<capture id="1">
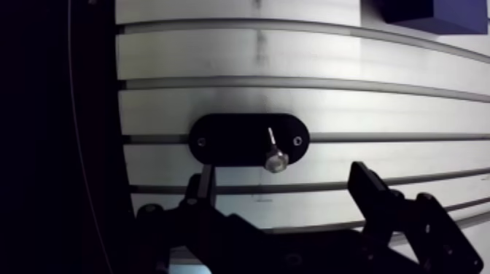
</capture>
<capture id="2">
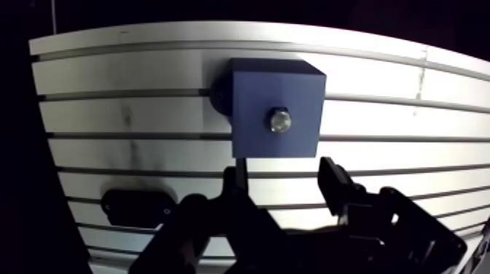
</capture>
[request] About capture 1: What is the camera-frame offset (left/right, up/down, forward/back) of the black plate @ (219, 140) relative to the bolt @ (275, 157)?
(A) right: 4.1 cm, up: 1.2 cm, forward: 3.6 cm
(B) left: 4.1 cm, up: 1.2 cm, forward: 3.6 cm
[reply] B
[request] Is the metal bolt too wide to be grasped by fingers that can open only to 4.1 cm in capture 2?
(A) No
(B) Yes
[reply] A
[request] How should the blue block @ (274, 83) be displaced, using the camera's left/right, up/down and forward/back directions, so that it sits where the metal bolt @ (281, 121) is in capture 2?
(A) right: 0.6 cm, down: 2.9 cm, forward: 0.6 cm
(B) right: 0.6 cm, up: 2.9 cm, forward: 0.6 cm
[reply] A
